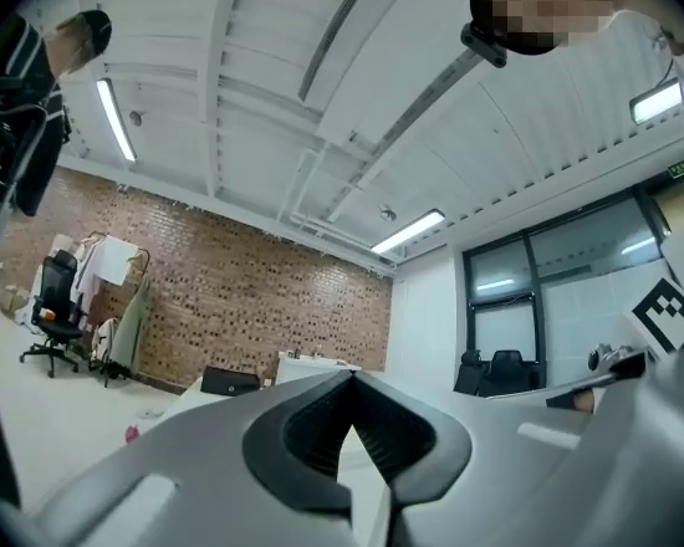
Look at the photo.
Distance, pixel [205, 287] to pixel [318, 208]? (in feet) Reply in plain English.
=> Looks like 6.2 ft.
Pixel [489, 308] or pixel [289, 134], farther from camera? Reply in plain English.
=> The farther one is pixel [489, 308].
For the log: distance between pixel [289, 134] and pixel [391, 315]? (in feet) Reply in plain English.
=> 10.1 ft or so.
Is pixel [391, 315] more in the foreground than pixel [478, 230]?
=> No
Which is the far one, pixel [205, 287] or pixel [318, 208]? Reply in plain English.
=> Pixel [318, 208], I'd say.
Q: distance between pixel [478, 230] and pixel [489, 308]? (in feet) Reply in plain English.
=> The distance is about 3.5 ft.
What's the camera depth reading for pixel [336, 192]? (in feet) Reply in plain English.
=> Roughly 7.7 ft from the viewpoint.
